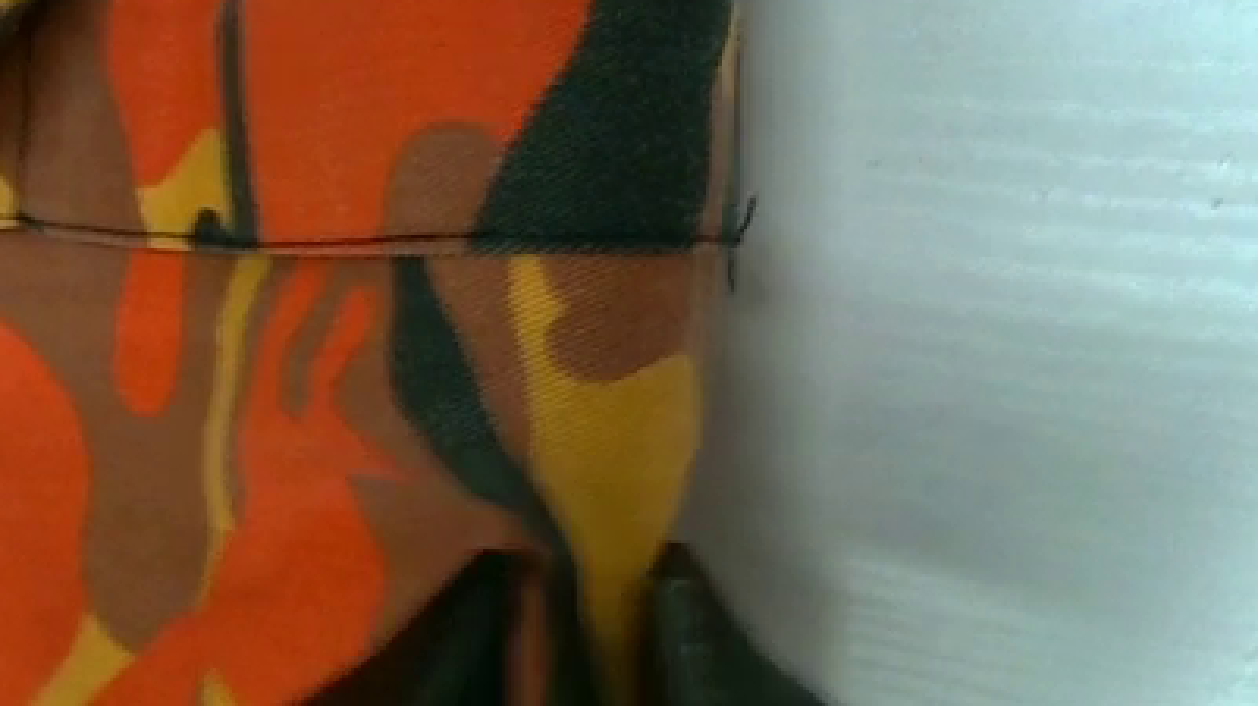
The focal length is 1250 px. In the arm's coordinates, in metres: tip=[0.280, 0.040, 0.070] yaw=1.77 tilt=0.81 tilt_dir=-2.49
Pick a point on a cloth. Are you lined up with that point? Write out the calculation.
Cloth: pixel (616, 503)
Spot straight below the gripper: (587, 571)
Offset right in the image ≈ 0.004 m
Offset up in the image ≈ 0.007 m
Image right, in the arm's axes = (cos(yaw), sin(yaw)) = (cos(1.77), sin(1.77)) = (-0.198, 0.980)
Image up, in the arm's axes = (-sin(yaw), cos(yaw)) = (-0.980, -0.198)
Move = offset right × image right + offset up × image up = 0.004 × (-0.198, 0.980) + 0.007 × (-0.980, -0.198) = (-0.008, 0.003) m
Target = tip + move = (0.280, 0.040) + (-0.008, 0.003) = (0.272, 0.043) m
Distance to move = √((-0.008)² + 0.003²) = 0.009 m
Lined up (within 0.02 m)? 0.009 < 0.02, so yes
